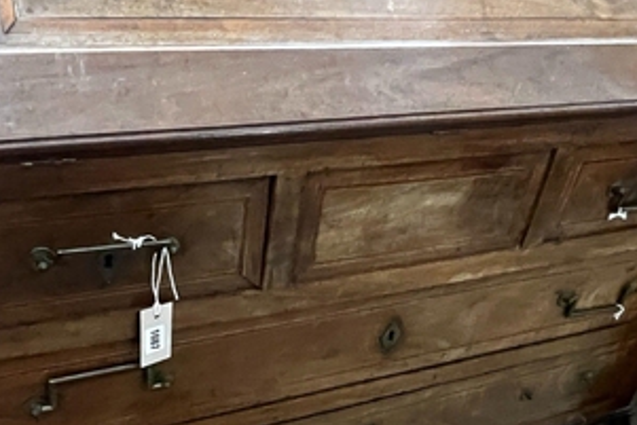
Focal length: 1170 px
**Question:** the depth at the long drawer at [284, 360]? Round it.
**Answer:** 1.5 m

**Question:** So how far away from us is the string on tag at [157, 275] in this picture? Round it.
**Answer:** 1.3 m

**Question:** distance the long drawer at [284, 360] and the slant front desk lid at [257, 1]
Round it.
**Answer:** 0.5 m

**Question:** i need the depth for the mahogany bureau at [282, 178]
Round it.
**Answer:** 1.3 m

